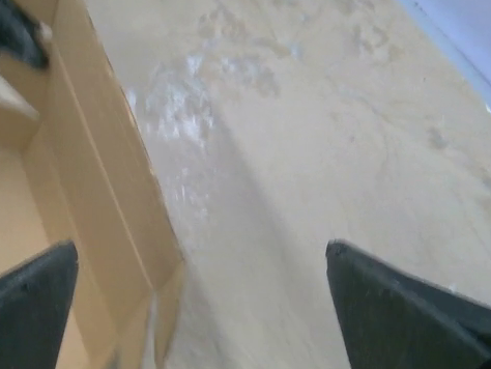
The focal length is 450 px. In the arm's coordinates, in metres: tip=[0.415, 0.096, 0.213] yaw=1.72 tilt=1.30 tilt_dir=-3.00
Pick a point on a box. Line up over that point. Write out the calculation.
Box: pixel (0, 181)
Going straight down, the gripper lands at: (196, 367)
Error right in the picture ≈ -0.164 m
Error up in the picture ≈ 0.141 m
Picture right, in the arm's axes = (cos(yaw), sin(yaw)) = (cos(1.72), sin(1.72)) = (-0.149, 0.989)
Picture up, in the arm's axes = (-sin(yaw), cos(yaw)) = (-0.989, -0.149)
Move = error right * picture right + error up * picture up = -0.164 * (-0.149, 0.989) + 0.141 * (-0.989, -0.149) = (-0.115, -0.183) m
Goal = tip + move = (0.415, 0.096) + (-0.115, -0.183) = (0.300, -0.087) m
Length of the move = sqrt((-0.115)^2 + (-0.183)^2) = 0.216 m
Lined up before the move (within 0.02 m)? 0.216 >= 0.02, so no
